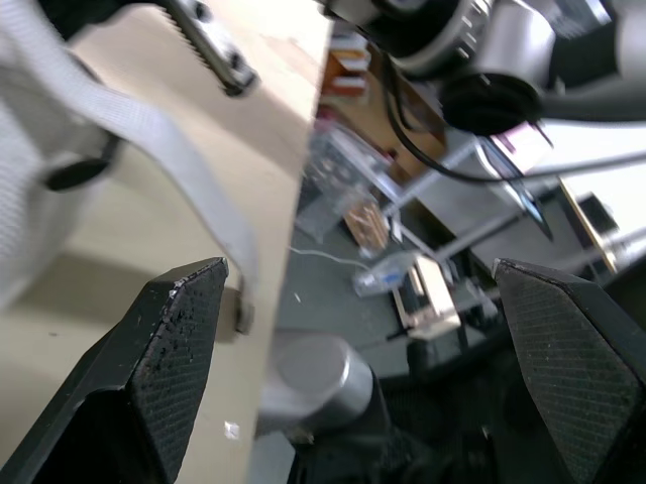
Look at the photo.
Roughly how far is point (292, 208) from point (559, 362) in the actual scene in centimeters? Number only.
16.9
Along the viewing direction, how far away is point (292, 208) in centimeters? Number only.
22.6
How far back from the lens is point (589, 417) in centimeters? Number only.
6.7
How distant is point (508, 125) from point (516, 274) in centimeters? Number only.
19.0
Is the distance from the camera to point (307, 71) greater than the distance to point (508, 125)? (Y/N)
Y
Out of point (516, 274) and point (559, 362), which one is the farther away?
point (516, 274)
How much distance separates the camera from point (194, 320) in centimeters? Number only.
8.0
